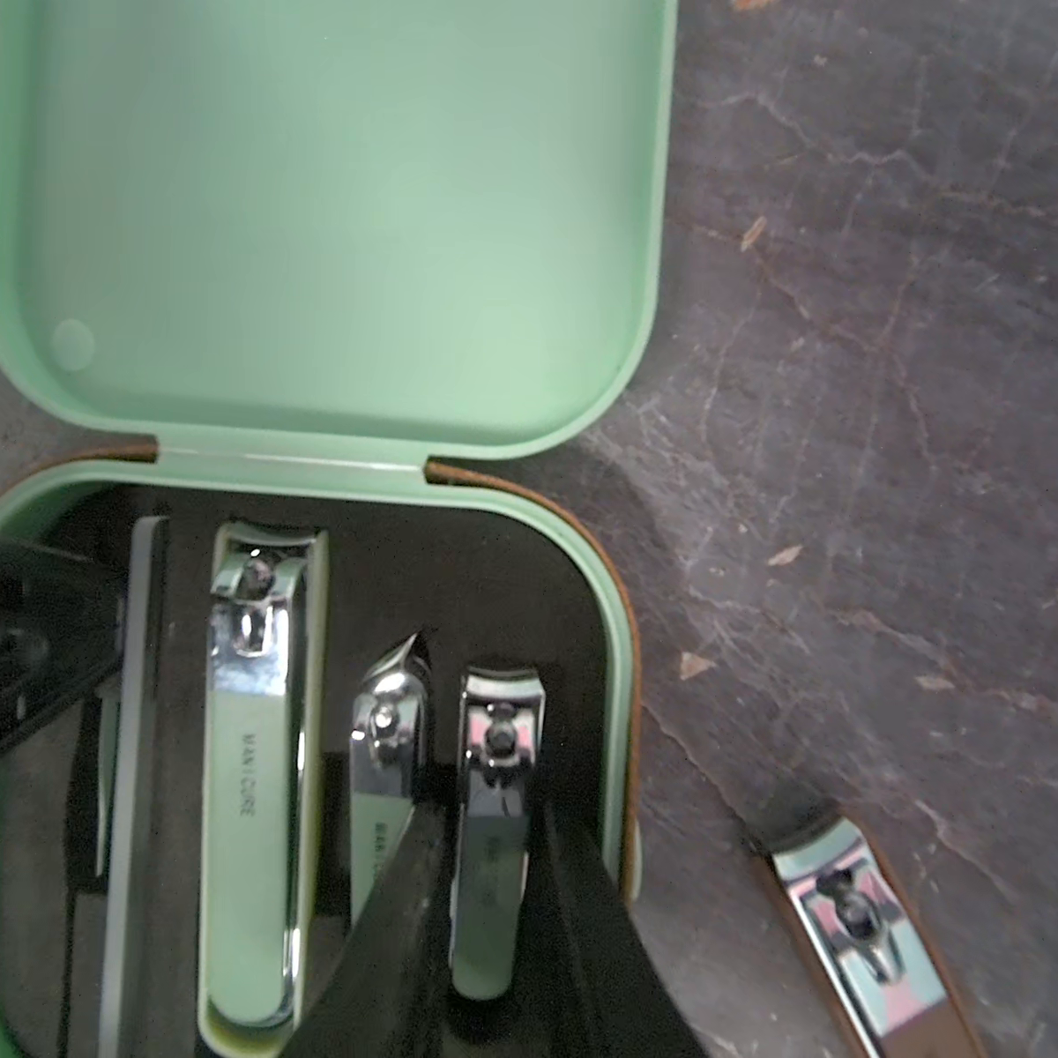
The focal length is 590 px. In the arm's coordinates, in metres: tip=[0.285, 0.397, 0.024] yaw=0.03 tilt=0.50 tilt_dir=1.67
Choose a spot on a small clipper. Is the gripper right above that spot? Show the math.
Small clipper: pixel (494, 733)
Going straight down, the gripper lands at: (501, 848)
Offset right in the picture ~ -0.001 m
Offset up in the picture ~ 0.018 m
Picture right, in the arm's axes = (cos(yaw), sin(yaw)) = (cos(0.03), sin(0.03)) = (1.000, 0.030)
Picture up, in the arm's axes = (-sin(yaw), cos(yaw)) = (-0.030, 1.000)
Move = offset right * picture right + offset up * picture up = -0.001 * (1.000, 0.030) + 0.018 * (-0.030, 1.000) = (-0.002, 0.018) m
New position = tip + move = (0.285, 0.397) + (-0.002, 0.018) = (0.283, 0.415) m
Length of the move = sqrt((-0.002)**2 + 0.018**2) = 0.018 m
Lined up (within 0.02 m)? 0.018 < 0.02, so yes
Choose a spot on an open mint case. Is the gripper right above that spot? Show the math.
Open mint case: pixel (306, 228)
Going straight down, the gripper lands at: (501, 848)
Offset right in the picture ~ -0.036 m
Offset up in the picture ~ 0.099 m
Picture right, in the arm's axes = (cos(yaw), sin(yaw)) = (cos(0.03), sin(0.03)) = (1.000, 0.030)
Picture up, in the arm's axes = (-sin(yaw), cos(yaw)) = (-0.030, 1.000)
Move = offset right * picture right + offset up * picture up = -0.036 * (1.000, 0.030) + 0.099 * (-0.030, 1.000) = (-0.039, 0.098) m
New position = tip + move = (0.285, 0.397) + (-0.039, 0.098) = (0.246, 0.495) m
Length of the move = sqrt((-0.039)**2 + 0.098**2) = 0.105 m
Lined up (within 0.02 m)? 0.105 >= 0.02, so no
